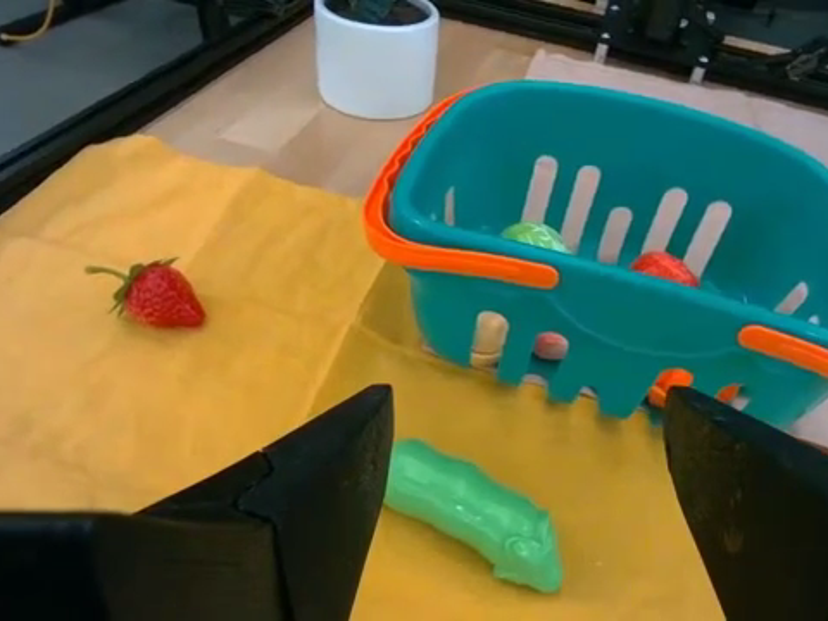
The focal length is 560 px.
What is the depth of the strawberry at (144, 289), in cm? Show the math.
Actual size ≈ 2.8 cm
Edges: (144, 264), (144, 323)
Size in pixels = 323 - 264 = 59 px
Distance from the camera = focal length * actual size / size in pixels = 560 * 2.8 / 59 = 26.6 cm
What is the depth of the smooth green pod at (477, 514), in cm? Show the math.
Actual size ≈ 2.6 cm
Edges: (460, 541), (498, 483)
Size in pixels = sqrt((498 - 460)^2 + (541 - 483)^2) = 69 px
Distance from the camera = focal length * actual size / size in pixels = 560 * 2.6 / 69 = 21.1 cm
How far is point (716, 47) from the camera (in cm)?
58.7
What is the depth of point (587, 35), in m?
0.600
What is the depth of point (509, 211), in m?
0.351
